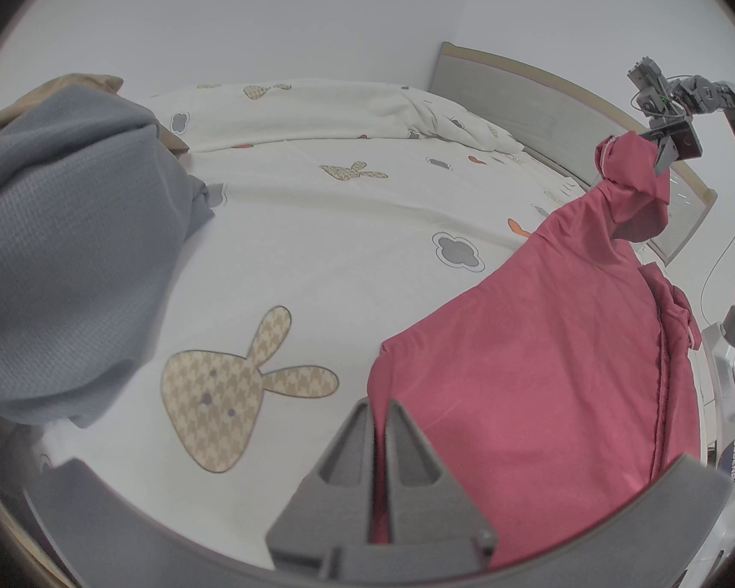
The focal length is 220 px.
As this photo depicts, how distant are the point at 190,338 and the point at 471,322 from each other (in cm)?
15.8

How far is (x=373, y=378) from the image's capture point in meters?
0.100

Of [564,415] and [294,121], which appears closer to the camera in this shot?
[564,415]

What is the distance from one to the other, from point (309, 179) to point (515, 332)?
22.9 cm

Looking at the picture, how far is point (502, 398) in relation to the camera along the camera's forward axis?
0.323 ft

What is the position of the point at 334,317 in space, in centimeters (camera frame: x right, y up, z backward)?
(-1.8, -1.3, -12.1)

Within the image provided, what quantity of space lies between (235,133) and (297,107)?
4.42 inches

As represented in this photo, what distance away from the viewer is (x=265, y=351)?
103 mm

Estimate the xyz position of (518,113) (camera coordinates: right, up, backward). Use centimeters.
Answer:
(69.5, 83.8, -70.4)

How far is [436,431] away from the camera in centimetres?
8.7

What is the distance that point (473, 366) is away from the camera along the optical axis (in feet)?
0.354

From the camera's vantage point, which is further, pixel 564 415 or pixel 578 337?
pixel 578 337

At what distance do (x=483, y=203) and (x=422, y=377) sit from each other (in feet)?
0.828

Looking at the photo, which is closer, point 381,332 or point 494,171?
point 381,332

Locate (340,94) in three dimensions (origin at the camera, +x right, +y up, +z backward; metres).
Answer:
(-0.054, 0.369, -0.318)

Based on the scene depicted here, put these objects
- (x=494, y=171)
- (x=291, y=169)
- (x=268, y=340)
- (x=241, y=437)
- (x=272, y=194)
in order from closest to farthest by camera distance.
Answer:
1. (x=241, y=437)
2. (x=268, y=340)
3. (x=272, y=194)
4. (x=291, y=169)
5. (x=494, y=171)

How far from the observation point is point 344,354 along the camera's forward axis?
0.356 ft

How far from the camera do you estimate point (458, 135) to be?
17.42 inches

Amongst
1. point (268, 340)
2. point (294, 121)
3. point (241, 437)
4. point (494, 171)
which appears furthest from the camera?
point (494, 171)

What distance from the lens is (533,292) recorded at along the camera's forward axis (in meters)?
0.147

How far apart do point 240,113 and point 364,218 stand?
0.317m

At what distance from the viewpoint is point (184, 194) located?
121 millimetres

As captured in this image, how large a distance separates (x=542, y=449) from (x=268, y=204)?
255mm
